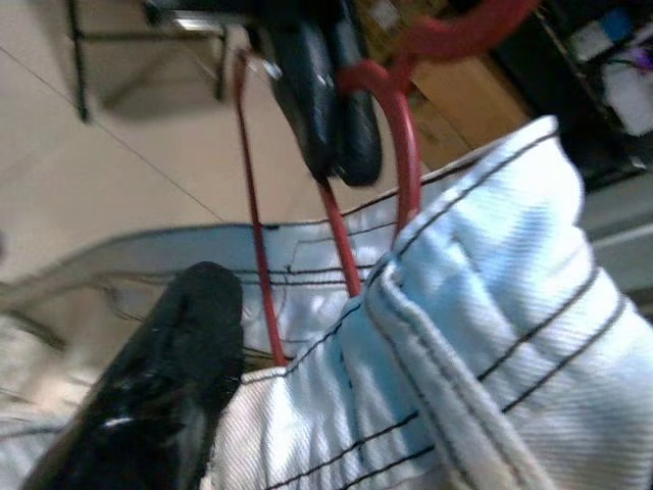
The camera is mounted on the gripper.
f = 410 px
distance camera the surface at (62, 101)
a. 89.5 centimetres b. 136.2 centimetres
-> a. 89.5 centimetres
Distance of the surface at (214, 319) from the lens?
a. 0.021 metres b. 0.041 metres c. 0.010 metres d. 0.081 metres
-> d. 0.081 metres
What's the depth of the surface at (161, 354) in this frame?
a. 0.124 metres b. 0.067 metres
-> b. 0.067 metres
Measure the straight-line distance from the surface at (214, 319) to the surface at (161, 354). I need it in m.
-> 0.016 metres.
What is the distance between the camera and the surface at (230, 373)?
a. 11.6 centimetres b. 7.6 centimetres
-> b. 7.6 centimetres
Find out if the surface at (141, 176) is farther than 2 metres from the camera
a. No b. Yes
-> a. No
